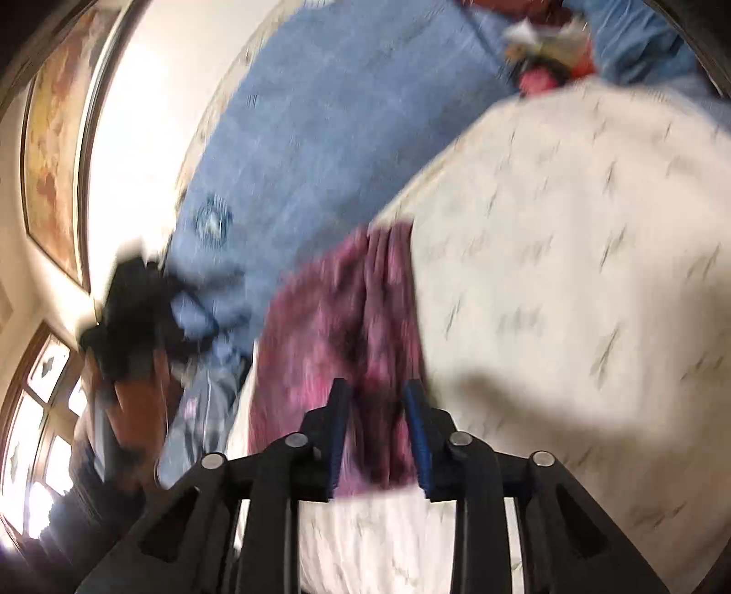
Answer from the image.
[request] please estimate depth for pixel (506, 171)
In centimetres, please.
[reply] 19.1 cm
[request] please estimate depth for pixel (262, 284)
In centimetres, please.
[reply] 59.6 cm
[request] please estimate depth for pixel (458, 304)
In centimetres, please.
[reply] 16.3 cm
[request] please estimate depth for pixel (564, 262)
In centimetres, please.
[reply] 11.1 cm
[request] please estimate depth for pixel (347, 171)
In centimetres, please.
[reply] 41.0 cm
[request] please estimate depth for pixel (320, 460)
In centimetres, please.
[reply] 7.3 cm
